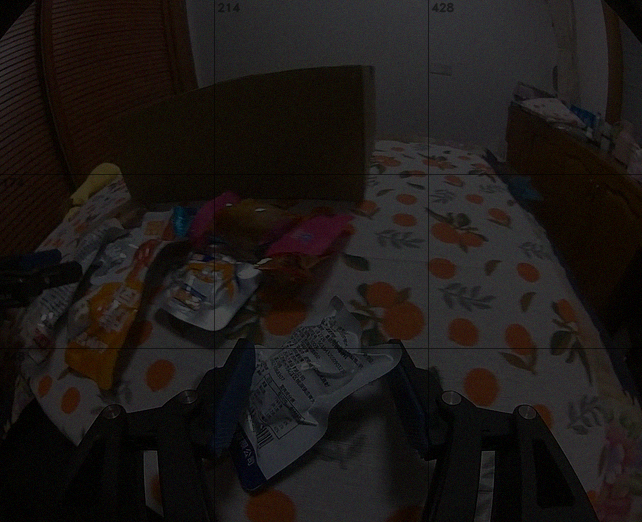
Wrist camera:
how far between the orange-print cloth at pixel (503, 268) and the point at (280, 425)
17.8 cm
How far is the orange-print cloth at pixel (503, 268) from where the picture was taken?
16.8 cm
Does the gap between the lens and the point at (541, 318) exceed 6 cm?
yes
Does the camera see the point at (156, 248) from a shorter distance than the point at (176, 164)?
yes
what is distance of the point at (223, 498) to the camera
7.7 cm
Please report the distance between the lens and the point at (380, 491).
7.9 cm
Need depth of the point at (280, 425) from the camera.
9.4 cm
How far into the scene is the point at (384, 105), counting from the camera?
181.7 cm
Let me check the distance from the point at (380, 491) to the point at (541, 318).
14.2 cm
